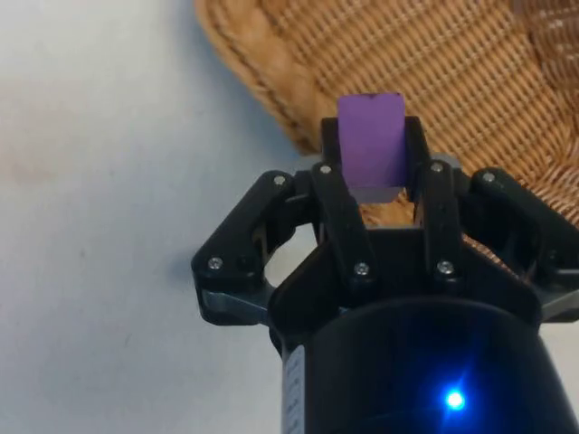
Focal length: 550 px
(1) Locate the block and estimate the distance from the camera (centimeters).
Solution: (371, 142), 20.8 cm
